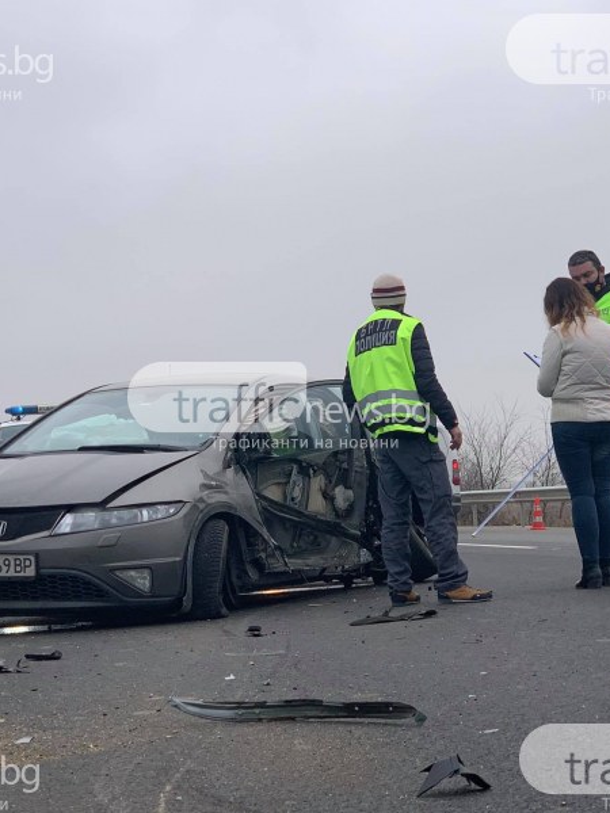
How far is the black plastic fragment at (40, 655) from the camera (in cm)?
671.7
